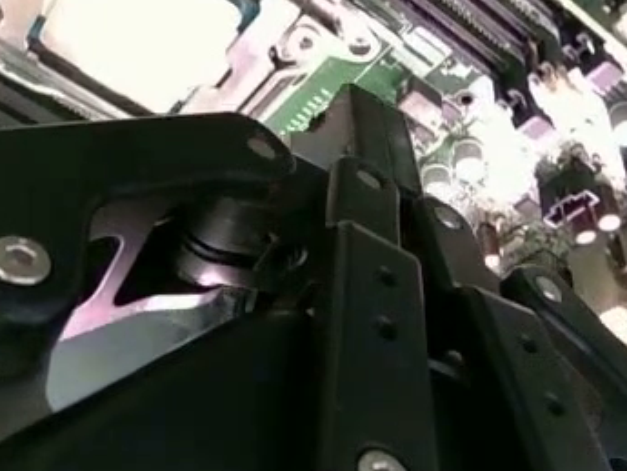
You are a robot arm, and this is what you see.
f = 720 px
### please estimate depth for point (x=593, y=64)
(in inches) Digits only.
6.1

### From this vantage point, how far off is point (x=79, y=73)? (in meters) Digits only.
0.190

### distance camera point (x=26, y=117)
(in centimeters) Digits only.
21.0

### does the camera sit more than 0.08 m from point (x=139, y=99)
yes

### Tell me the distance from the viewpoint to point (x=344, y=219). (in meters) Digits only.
0.105

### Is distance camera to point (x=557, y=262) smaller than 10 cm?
no

